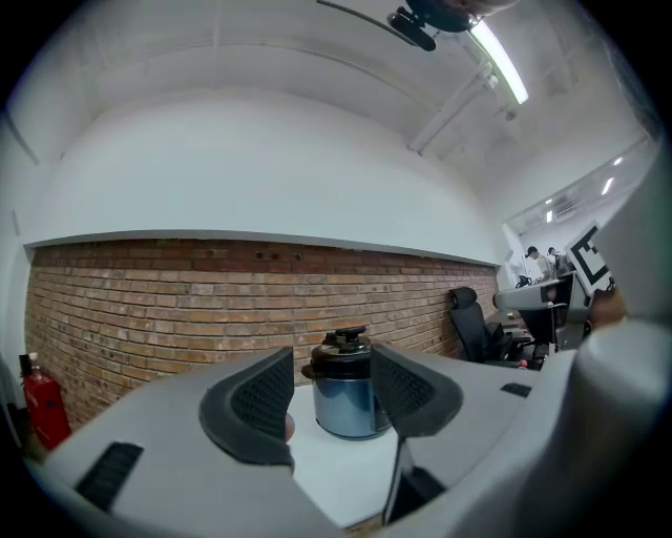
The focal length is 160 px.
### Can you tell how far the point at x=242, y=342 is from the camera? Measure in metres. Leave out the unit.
0.585

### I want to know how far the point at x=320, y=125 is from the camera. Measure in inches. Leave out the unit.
39.5

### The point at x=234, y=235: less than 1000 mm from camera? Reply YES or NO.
YES

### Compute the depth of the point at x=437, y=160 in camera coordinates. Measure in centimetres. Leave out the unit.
167.9

